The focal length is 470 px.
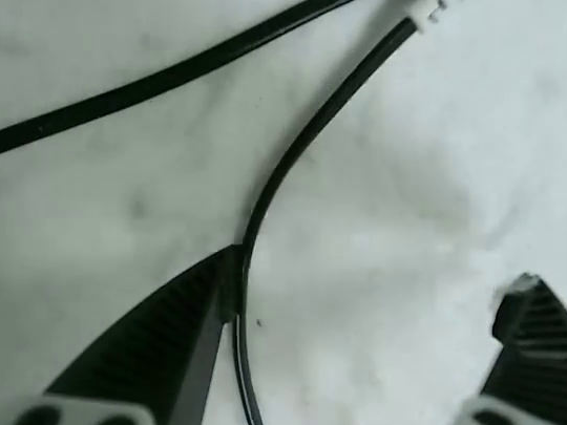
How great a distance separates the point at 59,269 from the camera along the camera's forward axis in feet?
0.441

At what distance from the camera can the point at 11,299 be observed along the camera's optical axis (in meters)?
0.136

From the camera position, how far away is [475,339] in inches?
5.60

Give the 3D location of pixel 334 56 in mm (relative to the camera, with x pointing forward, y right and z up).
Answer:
(123, 13, 41)

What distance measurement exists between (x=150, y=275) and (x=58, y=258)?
2.6 cm

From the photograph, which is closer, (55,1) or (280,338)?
(55,1)

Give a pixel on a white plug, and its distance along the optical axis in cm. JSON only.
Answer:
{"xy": [435, 3], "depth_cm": 12.1}

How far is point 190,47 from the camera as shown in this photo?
0.122 metres

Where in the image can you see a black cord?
[278, 174]

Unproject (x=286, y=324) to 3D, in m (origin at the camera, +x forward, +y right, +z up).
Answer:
(0.139, 0.001, -0.033)

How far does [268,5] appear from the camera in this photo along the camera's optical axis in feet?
0.395

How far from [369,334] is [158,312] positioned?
6.6 cm

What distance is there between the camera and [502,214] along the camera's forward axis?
13.4 centimetres

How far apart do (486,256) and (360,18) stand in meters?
0.075

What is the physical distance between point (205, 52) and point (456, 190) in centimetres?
7.7

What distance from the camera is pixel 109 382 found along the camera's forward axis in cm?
8.5

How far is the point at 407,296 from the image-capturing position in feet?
0.454
